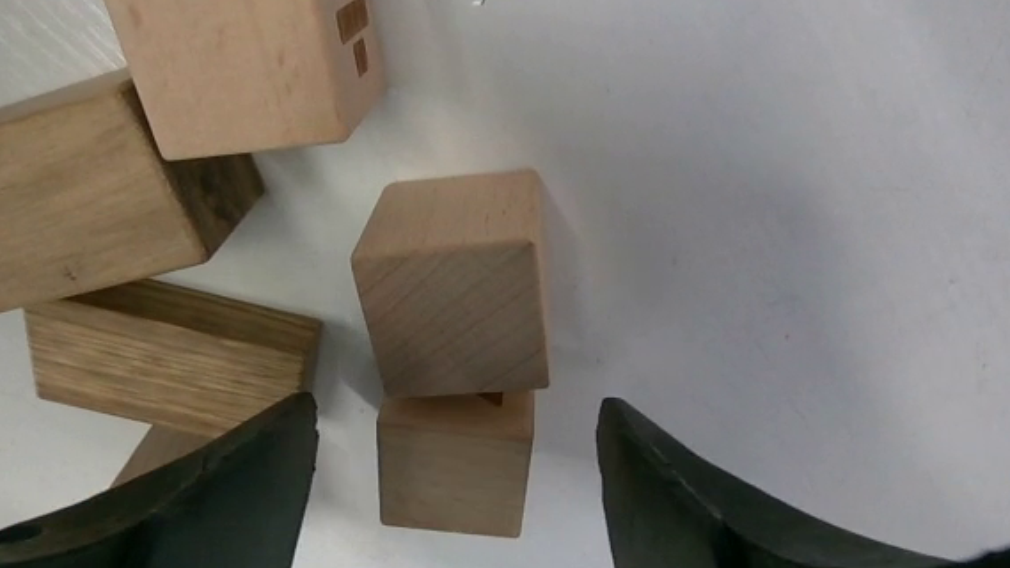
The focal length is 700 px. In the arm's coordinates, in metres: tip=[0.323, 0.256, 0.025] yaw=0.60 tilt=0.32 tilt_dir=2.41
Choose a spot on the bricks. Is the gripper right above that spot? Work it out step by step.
Bricks: pixel (57, 222)
Going straight down, the gripper lands at: (454, 411)
Error right in the picture ≈ -0.061 m
Error up in the picture ≈ 0.050 m
Picture right, in the arm's axes = (cos(yaw), sin(yaw)) = (cos(0.60), sin(0.60)) = (0.825, 0.565)
Picture up, in the arm's axes = (-sin(yaw), cos(yaw)) = (-0.565, 0.825)
Move = error right × picture right + error up × picture up = -0.061 × (0.825, 0.565) + 0.050 × (-0.565, 0.825) = (-0.079, 0.007) m
Target = tip + move = (0.323, 0.256) + (-0.079, 0.007) = (0.244, 0.263) m
Distance to move = √((-0.079)² + 0.007²) = 0.079 m
Lined up (within 0.02 m)? 0.079 ≥ 0.02, so no
